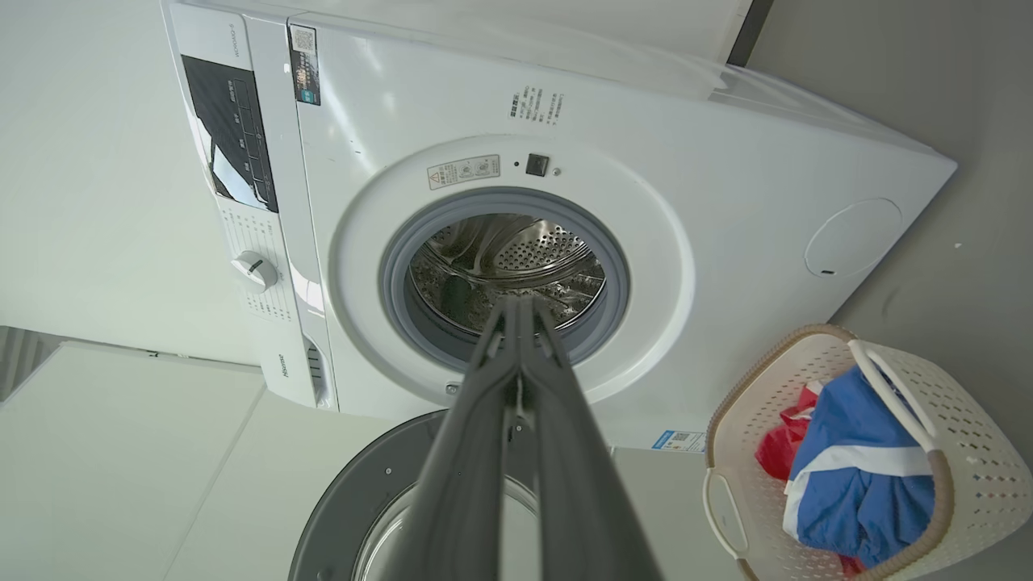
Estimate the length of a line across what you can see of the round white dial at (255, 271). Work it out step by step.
Actual size ~ 5.3 cm
Edge pixels: (242, 252), (267, 288)
Size in the image = sqrt((267 - 242)**2 + (288 - 252)**2) = 44 px
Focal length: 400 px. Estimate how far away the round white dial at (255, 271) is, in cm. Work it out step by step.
Depth = focal length * actual size / size in the image = 400 * 5.3 / 44 = 48.2 cm
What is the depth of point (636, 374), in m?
0.623
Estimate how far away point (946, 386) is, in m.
0.366
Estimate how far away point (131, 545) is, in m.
0.889
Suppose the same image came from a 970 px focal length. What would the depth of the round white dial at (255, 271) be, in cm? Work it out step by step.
Depth = focal length * actual size / size in the image = 970 * 5.3 / 44 = 116.8 cm
